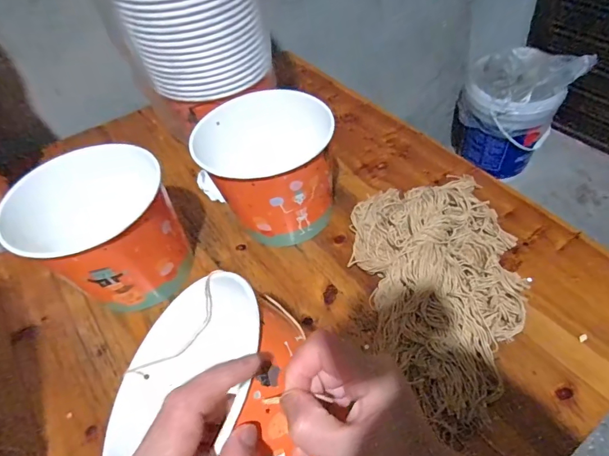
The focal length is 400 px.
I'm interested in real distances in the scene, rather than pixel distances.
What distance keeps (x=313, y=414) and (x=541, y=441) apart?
24.6 cm

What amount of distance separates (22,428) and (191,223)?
294 millimetres

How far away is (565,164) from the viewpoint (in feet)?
4.66

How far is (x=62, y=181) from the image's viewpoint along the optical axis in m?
0.48

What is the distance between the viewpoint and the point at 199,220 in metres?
0.60

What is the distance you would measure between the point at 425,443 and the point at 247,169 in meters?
0.33

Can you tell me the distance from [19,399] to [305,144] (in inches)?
16.22

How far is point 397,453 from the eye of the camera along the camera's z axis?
1.113 feet

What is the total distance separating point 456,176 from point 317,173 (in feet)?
0.73

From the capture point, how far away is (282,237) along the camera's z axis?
54.5 cm

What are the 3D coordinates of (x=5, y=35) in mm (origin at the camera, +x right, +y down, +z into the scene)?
(-467, -301, 736)

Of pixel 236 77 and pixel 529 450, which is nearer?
pixel 529 450

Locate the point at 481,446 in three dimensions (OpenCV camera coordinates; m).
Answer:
(0.155, 0.191, 0.318)

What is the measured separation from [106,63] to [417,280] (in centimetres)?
72.8

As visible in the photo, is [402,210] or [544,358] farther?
[402,210]

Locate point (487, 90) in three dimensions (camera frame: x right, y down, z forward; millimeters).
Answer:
(574, -423, 1215)

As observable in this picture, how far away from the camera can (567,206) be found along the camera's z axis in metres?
1.41

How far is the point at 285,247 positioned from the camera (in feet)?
1.78

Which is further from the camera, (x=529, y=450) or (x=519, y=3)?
(x=519, y=3)

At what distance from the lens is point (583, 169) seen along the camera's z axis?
1.41 metres

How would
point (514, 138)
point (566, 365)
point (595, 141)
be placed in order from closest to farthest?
point (566, 365), point (514, 138), point (595, 141)

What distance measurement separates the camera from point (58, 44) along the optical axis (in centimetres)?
77.9

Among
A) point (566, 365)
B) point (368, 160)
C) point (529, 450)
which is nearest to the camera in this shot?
point (529, 450)
